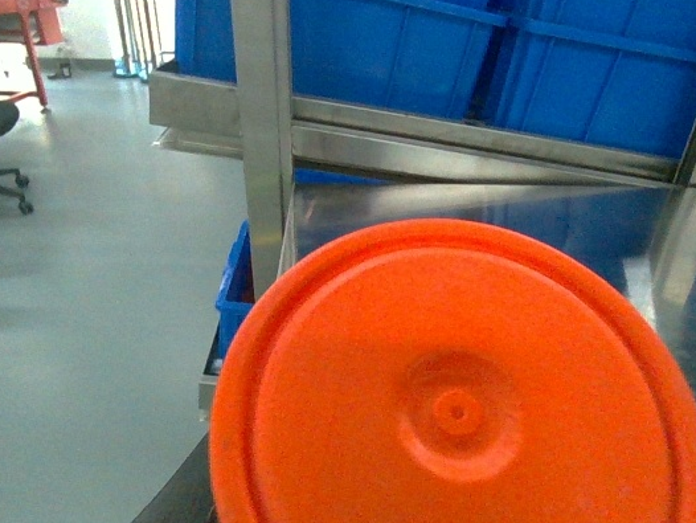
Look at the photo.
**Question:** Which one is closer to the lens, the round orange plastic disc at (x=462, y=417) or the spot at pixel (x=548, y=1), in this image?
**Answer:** That's the round orange plastic disc at (x=462, y=417).

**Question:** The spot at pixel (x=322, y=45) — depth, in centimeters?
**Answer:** That's 77.8 cm.

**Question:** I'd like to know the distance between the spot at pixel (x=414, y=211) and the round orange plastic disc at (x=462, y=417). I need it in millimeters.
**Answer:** About 608 mm.

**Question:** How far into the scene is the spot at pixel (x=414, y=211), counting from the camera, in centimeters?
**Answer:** It's 66.5 cm away.

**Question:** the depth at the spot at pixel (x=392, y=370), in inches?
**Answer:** Around 2.7 in.

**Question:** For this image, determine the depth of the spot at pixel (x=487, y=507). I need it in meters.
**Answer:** 0.065 m.

